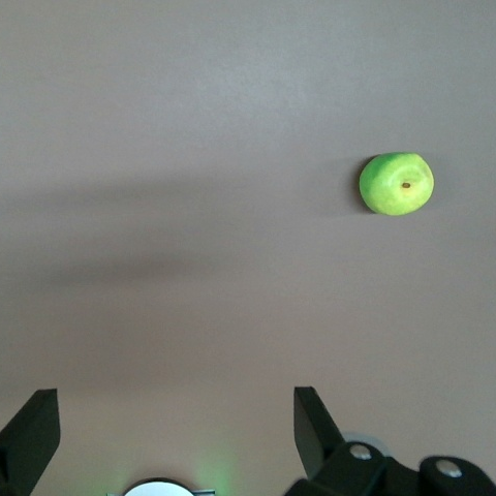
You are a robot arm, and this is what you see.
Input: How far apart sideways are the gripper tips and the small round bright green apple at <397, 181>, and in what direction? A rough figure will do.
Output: 0.24 m to the right, more or less.
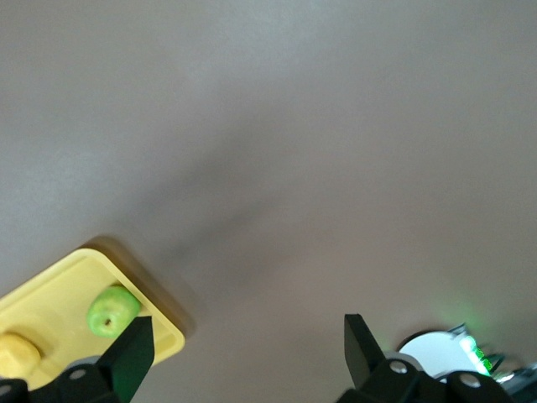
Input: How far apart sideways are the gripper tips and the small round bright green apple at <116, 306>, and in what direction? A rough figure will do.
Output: 0.23 m to the left, more or less.
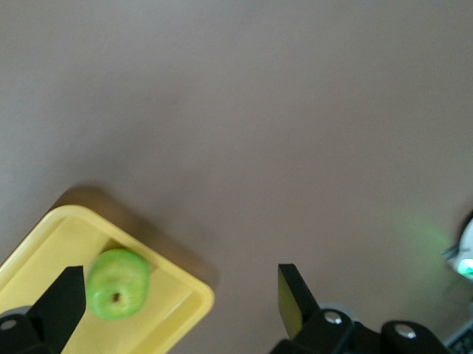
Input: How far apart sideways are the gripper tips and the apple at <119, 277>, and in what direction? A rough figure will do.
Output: 0.08 m to the left, more or less.
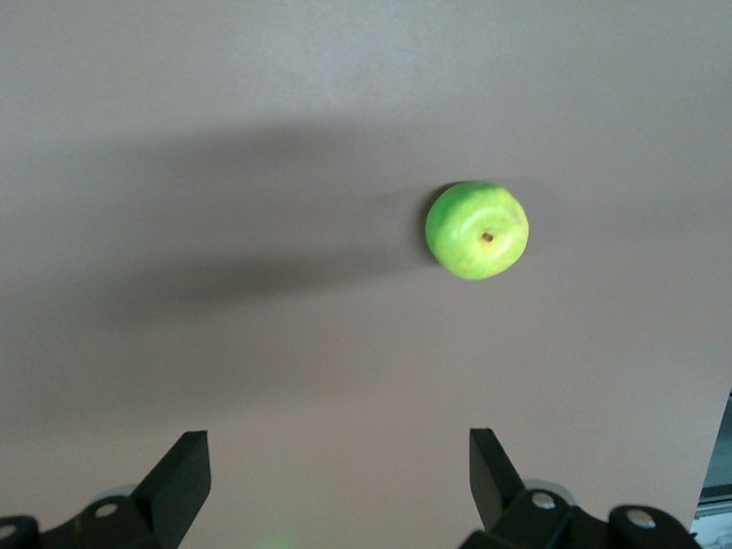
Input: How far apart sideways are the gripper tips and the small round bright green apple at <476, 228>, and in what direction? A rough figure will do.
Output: 0.10 m to the right, more or less.
